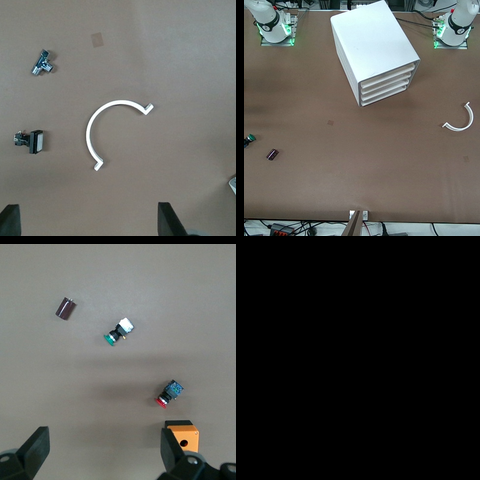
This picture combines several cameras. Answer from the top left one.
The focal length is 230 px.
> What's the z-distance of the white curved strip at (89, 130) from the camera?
53.1 centimeters.
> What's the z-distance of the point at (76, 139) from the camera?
54.5 centimeters.
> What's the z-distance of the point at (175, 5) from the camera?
52.4 centimeters.
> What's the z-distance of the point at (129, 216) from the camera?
57.6 centimeters.
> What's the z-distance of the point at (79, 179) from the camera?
55.7 centimeters.
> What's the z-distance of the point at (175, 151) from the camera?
56.4 centimeters.
